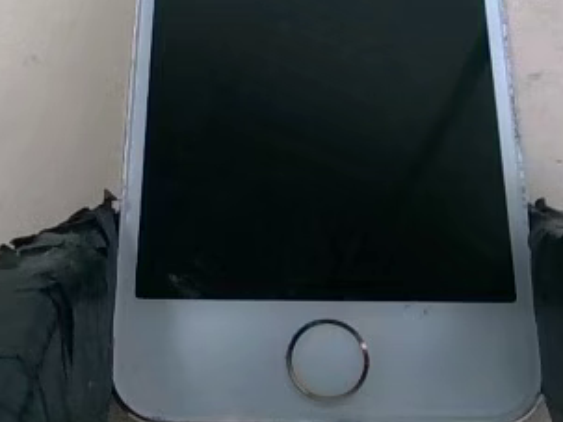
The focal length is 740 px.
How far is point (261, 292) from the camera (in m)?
0.09
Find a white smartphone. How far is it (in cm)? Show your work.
Position in the image: (322, 73)
Endpoints: (130, 86), (510, 86)
Apparent span = 510 - 130 = 380 px
True span: about 5.4 cm
Distance from the camera = focal length * true span / apparent span = 740 * 5.4 / 380 = 10.5 cm
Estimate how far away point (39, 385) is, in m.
0.06
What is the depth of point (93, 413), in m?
0.09
